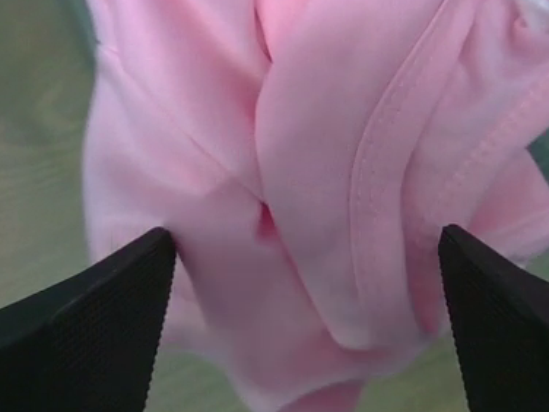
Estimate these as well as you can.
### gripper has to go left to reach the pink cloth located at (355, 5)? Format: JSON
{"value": false}

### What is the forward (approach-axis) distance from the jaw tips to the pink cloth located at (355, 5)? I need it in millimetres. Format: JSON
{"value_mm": 31}

